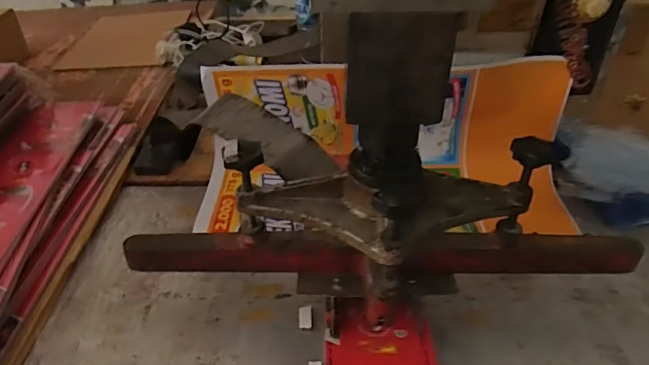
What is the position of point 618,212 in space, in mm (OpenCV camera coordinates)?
(360, 38, 603)

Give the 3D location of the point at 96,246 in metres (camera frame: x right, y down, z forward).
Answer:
(-0.282, 0.079, 0.578)

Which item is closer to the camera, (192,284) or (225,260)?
(225,260)

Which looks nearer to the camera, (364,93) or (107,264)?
(364,93)

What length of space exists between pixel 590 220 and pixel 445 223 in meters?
0.316

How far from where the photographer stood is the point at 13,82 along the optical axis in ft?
2.373

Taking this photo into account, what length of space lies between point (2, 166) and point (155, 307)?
32.7cm

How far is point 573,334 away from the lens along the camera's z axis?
1.565ft

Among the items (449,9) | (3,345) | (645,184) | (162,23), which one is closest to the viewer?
(449,9)

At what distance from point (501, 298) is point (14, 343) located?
497 millimetres

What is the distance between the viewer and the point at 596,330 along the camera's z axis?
0.479 metres

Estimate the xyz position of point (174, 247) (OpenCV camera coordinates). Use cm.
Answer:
(-14.9, 6.5, 46.7)

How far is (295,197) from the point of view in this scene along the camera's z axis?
427 millimetres

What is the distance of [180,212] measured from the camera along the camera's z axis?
635 mm

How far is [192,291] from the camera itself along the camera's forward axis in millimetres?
522

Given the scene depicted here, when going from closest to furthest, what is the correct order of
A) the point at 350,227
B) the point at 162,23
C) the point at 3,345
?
1. the point at 350,227
2. the point at 3,345
3. the point at 162,23

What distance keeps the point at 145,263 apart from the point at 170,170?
269 mm

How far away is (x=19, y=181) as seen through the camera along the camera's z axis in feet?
2.008

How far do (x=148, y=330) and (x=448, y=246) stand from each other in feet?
1.025

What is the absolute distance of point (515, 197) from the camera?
0.423 meters

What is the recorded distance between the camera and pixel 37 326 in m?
0.476
